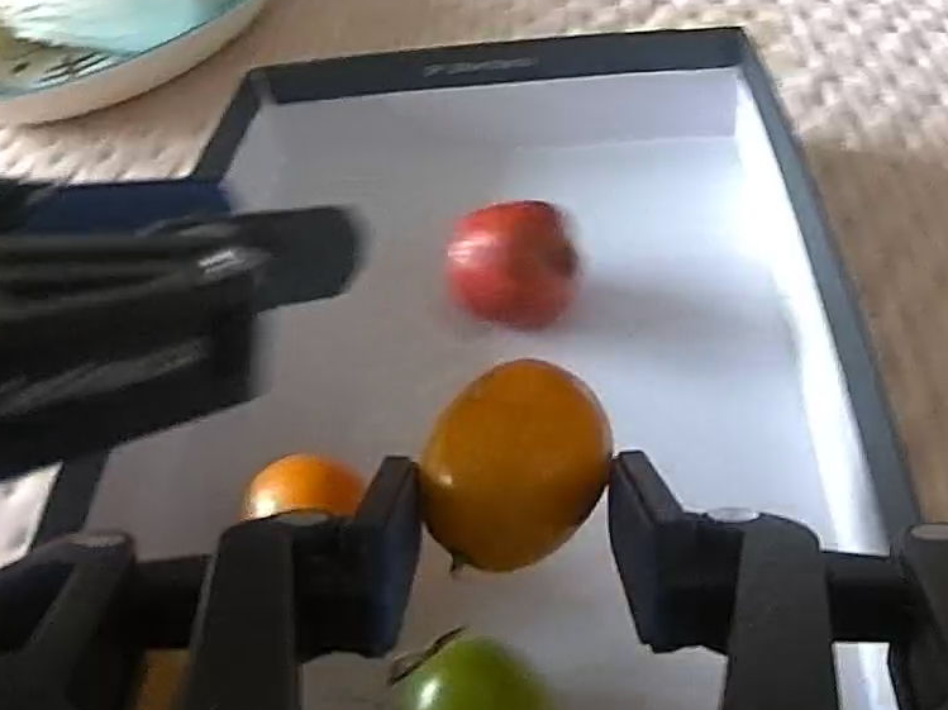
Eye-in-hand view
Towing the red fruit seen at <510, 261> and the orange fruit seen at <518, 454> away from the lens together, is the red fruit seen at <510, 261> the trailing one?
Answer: no
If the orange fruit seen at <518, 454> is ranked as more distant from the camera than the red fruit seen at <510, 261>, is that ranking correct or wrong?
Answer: wrong
